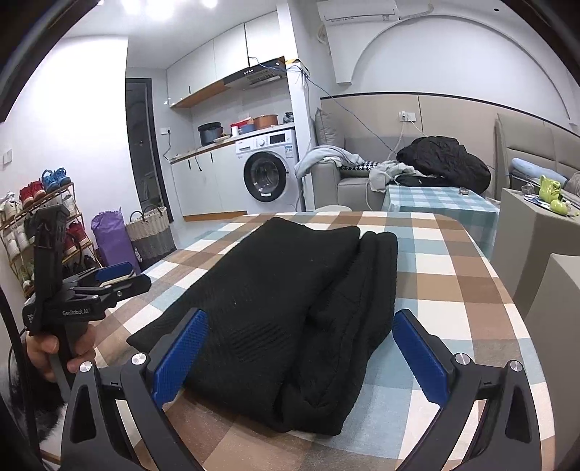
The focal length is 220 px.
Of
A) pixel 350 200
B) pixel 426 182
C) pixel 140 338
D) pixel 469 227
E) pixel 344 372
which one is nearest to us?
pixel 344 372

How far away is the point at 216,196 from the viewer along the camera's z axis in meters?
2.19

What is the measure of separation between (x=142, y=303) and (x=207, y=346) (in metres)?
0.20

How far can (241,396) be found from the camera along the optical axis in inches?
4.96

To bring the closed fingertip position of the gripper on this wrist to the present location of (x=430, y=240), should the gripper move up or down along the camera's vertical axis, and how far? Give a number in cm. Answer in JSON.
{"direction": "up", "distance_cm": 5.6}

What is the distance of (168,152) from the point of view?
2.14 meters

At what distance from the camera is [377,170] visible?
1339mm

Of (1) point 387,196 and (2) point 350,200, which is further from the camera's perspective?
(2) point 350,200

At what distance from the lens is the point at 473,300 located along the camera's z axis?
198mm

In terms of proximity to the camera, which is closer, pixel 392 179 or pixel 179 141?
pixel 392 179

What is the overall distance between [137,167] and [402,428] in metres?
3.22

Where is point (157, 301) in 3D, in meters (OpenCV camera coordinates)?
(-0.214, 0.077, 0.286)

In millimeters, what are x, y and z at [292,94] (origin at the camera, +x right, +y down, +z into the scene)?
(-46, -1285, 1512)

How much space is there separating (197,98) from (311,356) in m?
2.92

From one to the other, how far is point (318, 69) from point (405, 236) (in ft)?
7.06

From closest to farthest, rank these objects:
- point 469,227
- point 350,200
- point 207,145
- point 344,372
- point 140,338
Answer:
point 344,372 < point 140,338 < point 469,227 < point 350,200 < point 207,145

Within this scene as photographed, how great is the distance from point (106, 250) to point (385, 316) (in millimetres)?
1559

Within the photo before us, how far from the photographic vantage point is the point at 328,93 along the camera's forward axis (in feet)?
5.84

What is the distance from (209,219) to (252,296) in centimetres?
237.9

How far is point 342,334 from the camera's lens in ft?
0.55

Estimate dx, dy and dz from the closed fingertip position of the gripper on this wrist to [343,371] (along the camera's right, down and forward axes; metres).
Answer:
(0.031, 0.049, 0.012)

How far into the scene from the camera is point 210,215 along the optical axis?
2.34 meters

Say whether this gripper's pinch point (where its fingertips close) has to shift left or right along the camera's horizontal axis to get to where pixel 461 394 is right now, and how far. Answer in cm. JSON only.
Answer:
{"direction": "right", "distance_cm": 5.2}

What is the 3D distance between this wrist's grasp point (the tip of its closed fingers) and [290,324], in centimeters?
6.1

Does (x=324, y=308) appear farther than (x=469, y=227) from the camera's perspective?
No

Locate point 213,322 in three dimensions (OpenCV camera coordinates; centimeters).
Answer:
(-8.2, 6.9, 19.9)

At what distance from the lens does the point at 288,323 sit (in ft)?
0.61
